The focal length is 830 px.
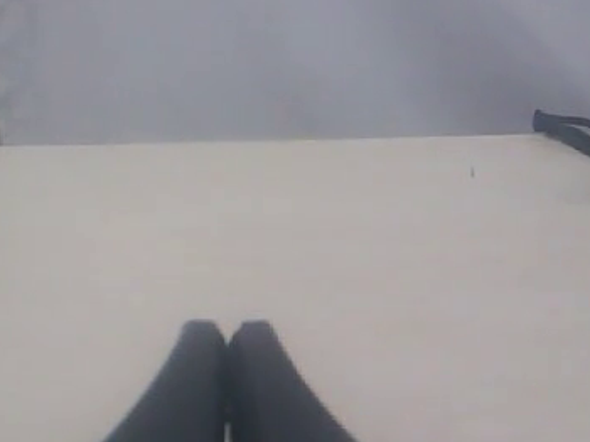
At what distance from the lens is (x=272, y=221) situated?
22.97 inches

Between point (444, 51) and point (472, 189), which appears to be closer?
point (472, 189)

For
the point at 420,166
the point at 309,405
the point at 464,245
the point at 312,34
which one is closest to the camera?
the point at 309,405

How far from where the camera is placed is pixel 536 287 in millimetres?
513

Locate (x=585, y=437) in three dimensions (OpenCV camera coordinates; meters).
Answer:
(0.132, 0.099, 0.400)

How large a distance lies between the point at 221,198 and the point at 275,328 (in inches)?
6.57

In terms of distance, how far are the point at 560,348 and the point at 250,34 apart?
48.8cm

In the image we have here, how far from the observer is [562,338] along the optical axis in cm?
46.9

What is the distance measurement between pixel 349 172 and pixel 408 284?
16.0cm

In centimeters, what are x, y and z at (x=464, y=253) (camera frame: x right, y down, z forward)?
(10.8, 2.1, 54.6)

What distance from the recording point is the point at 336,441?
8.6 cm

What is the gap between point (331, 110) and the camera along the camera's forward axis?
2.850 ft

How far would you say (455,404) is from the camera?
41.8 centimetres

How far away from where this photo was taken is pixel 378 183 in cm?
63.6

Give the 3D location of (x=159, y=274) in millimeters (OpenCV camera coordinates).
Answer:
(-86, 34, 524)

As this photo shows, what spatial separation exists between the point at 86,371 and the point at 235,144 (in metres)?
0.308

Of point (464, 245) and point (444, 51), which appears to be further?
point (444, 51)

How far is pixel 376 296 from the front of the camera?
19.75 inches

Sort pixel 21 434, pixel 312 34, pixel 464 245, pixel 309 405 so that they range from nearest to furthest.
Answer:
pixel 309 405, pixel 21 434, pixel 464 245, pixel 312 34

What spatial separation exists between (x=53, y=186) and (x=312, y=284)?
0.241 m

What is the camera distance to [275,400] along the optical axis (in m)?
0.093

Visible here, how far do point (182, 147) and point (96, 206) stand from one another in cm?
11.9

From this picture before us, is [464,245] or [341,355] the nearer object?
[341,355]
